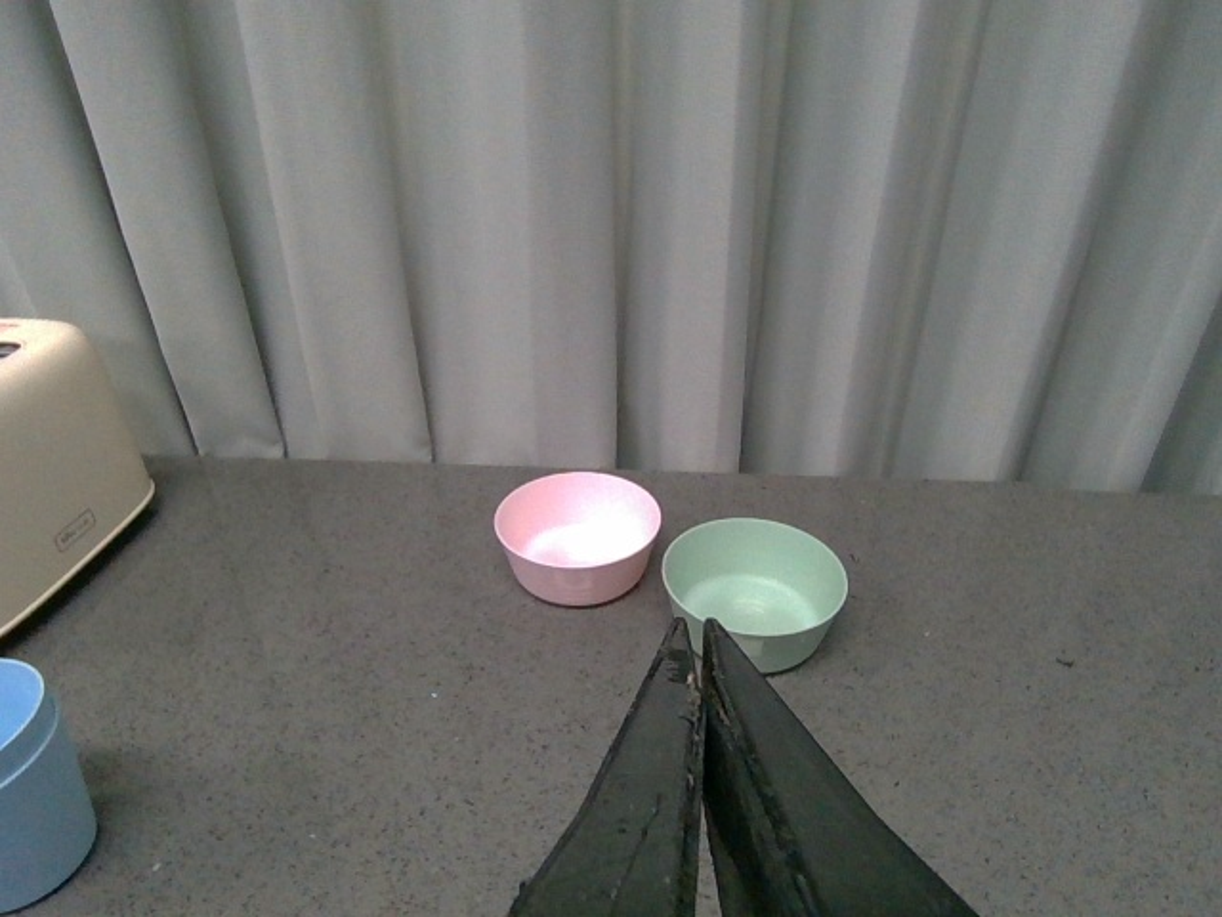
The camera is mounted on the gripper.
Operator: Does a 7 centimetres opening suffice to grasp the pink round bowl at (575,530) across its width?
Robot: no
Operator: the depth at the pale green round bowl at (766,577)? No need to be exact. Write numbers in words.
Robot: fifty-four centimetres
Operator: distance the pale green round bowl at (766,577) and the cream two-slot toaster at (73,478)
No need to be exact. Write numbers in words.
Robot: fifty centimetres
